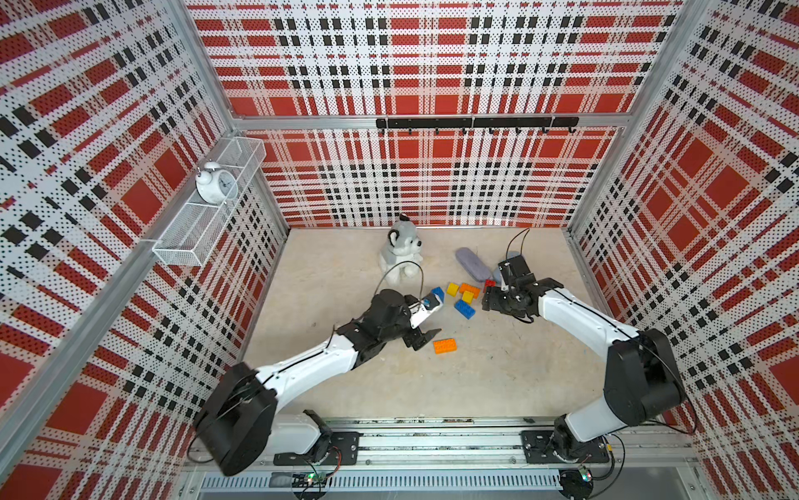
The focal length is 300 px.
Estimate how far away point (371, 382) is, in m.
0.86
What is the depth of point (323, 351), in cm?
54.0
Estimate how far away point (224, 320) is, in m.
0.90
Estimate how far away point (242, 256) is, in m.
0.99
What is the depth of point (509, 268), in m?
0.73
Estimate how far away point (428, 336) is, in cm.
73.1
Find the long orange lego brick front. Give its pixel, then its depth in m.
(441, 346), 0.906 m
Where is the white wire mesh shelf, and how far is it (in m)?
(190, 239), 0.695 m
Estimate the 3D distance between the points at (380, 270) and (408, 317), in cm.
39.4
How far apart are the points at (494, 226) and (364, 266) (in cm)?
56.9
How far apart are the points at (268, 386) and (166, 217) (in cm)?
48.9
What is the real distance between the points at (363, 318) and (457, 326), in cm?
40.5
